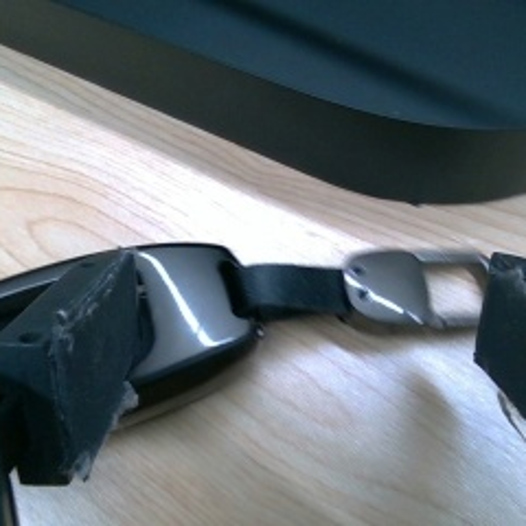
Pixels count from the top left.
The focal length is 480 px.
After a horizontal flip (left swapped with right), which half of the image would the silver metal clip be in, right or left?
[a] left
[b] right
a

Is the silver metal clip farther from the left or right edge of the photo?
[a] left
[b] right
a

